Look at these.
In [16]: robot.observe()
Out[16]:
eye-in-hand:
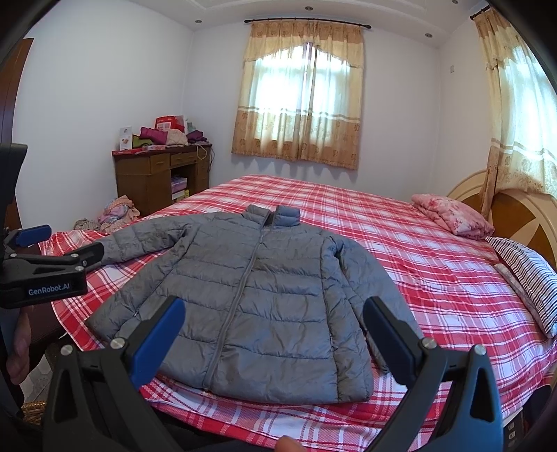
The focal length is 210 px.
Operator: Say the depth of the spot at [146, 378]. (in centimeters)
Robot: Close to 6.5cm.
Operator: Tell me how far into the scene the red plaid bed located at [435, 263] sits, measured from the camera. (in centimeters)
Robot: Roughly 56.6cm from the viewpoint.
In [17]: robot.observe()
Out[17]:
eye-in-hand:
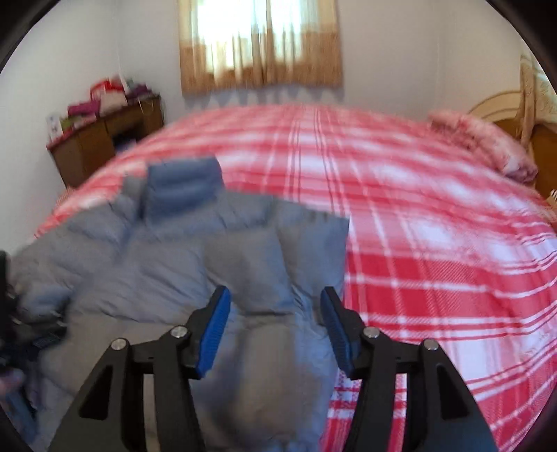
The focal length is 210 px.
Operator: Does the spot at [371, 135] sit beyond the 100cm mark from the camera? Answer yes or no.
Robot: no
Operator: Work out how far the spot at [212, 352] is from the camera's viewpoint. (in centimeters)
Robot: Roughly 7.4cm from the viewpoint.
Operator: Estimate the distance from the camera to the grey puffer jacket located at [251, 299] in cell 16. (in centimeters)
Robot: Around 36.9cm.
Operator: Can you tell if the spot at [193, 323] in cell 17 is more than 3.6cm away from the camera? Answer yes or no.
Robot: yes
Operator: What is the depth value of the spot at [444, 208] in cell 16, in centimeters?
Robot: Estimated at 96.0cm.
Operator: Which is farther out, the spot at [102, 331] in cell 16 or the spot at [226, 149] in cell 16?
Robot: That's the spot at [226, 149] in cell 16.
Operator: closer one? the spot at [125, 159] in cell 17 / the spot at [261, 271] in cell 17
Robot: The spot at [261, 271] in cell 17 sits closer.
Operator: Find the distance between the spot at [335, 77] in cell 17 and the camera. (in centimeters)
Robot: I'd say 133.2cm.
